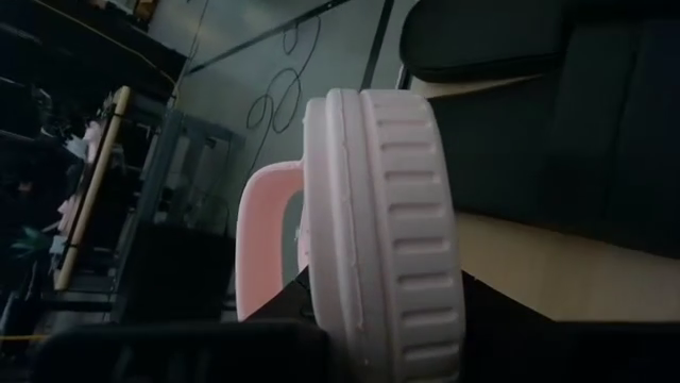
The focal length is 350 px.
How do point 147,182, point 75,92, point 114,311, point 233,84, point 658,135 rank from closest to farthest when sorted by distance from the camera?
point 658,135 → point 114,311 → point 147,182 → point 233,84 → point 75,92

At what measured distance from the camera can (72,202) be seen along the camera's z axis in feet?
7.990

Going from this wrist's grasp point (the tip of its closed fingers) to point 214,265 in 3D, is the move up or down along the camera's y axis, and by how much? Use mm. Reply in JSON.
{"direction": "down", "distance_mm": 436}

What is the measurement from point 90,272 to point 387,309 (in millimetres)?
2876

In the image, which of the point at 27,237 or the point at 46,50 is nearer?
the point at 27,237

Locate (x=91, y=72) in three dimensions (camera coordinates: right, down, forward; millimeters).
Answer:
(-2684, -1305, 3647)

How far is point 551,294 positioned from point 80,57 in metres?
4.772

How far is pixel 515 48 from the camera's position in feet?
0.701

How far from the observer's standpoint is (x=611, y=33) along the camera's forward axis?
0.158 metres

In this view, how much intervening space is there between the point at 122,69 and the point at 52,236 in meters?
2.233

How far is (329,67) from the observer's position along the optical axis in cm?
209.4

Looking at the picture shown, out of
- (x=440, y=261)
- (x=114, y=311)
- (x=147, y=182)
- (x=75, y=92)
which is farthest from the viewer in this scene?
(x=75, y=92)

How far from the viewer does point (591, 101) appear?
15.6 cm

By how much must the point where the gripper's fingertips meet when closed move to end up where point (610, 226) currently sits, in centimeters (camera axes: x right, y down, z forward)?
(10.7, -0.5, 3.9)

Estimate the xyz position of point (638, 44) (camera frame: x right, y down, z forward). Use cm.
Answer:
(13.2, -6.7, 15.2)

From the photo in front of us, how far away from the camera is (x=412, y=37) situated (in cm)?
27.7

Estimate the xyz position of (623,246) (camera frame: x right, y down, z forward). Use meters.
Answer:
(0.127, 0.023, 0.154)

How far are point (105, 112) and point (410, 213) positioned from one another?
2779mm

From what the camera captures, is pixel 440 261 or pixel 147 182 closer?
pixel 440 261

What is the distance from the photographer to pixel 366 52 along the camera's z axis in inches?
74.18

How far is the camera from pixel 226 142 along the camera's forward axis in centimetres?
281.7

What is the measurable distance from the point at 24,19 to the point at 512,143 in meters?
4.902

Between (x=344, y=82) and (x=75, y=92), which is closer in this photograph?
(x=344, y=82)

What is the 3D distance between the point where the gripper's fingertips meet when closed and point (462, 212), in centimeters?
12.7

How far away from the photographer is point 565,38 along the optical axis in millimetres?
182

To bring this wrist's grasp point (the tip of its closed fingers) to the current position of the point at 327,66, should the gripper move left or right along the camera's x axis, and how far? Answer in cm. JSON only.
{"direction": "left", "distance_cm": 9.9}

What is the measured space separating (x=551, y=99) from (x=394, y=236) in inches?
6.59
